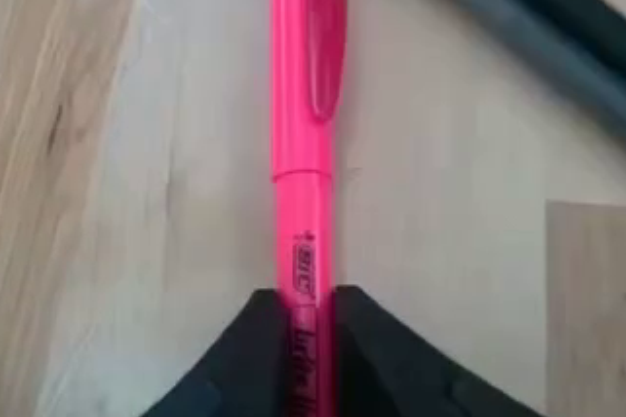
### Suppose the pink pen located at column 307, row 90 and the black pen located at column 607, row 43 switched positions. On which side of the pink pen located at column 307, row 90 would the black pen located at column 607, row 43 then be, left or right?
left

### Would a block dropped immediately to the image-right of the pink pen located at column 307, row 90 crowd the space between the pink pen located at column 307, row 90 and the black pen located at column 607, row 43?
yes

